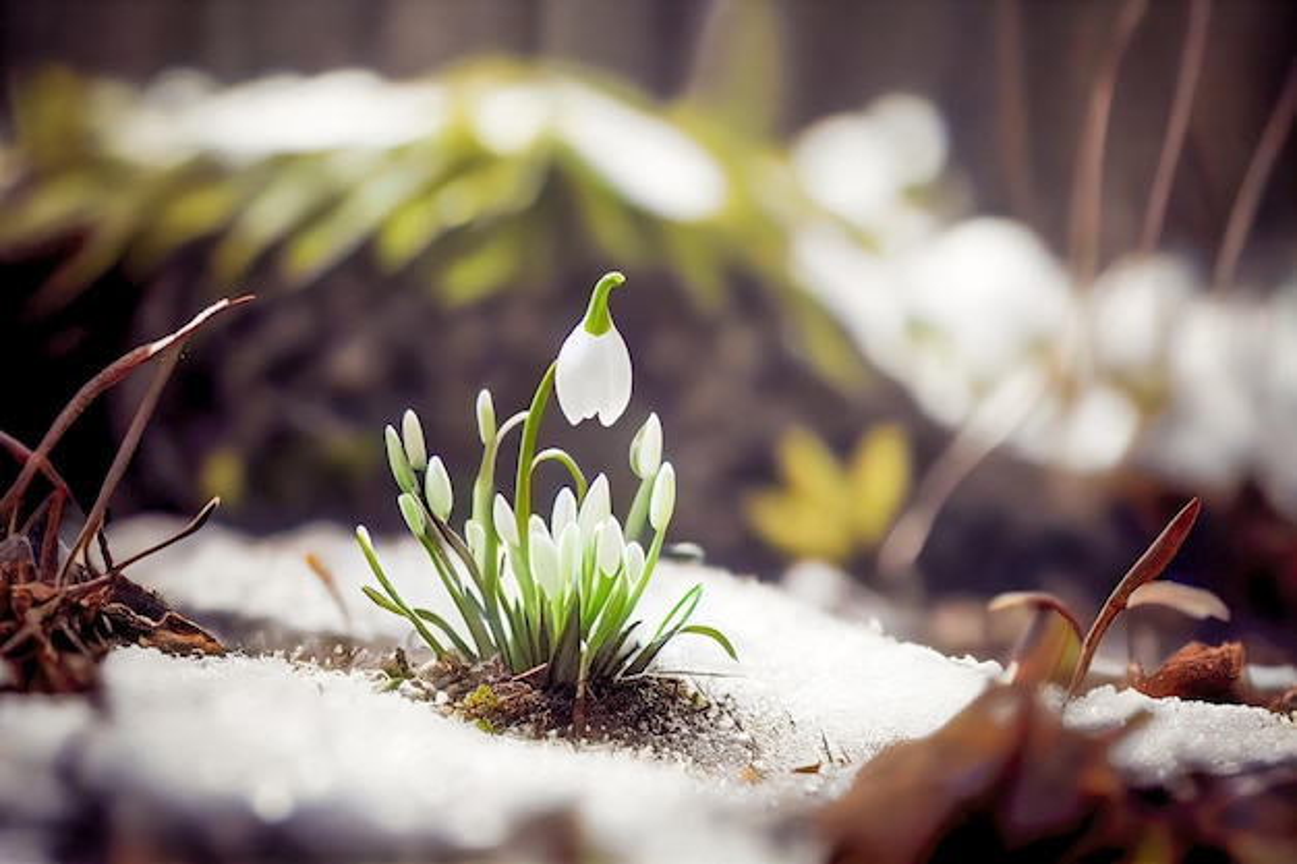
Is the bare stem at (1254, 173) nearer to the camera than the small plant sprout at (535, 556), or the other way round?
Answer:
the small plant sprout
Does the small plant sprout at (535, 556) measure less than 40 mm from side to side?
Answer:
no
For my lab report, what is the width of the snowdrop flower at (595, 363)?
Answer:
about 15 mm
How wide does the green flower stem at (527, 467) measure?
Answer:
about 3 mm
How long does the snowdrop flower at (595, 363) measure from end to end?
Answer:
about 31 mm
The green flower stem at (527, 467) is how far from the snowdrop flower at (595, 363)?
Answer:
about 36 mm
What's the distance from my viewpoint to the thin branch at (139, 419)?
Answer:
about 342 mm
